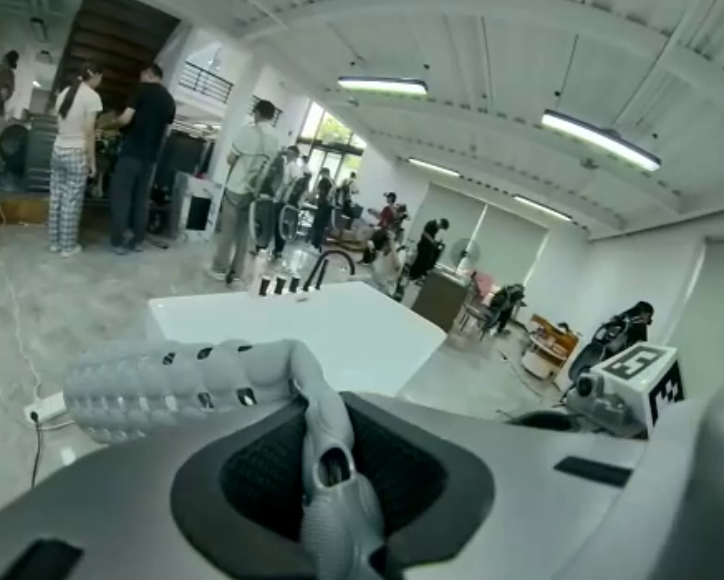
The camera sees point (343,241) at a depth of 4.72 meters.
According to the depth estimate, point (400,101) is 3.10 meters from the camera.
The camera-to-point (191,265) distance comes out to 2.09 meters.
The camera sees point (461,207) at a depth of 4.87 meters.
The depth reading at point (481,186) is 4.65 meters.
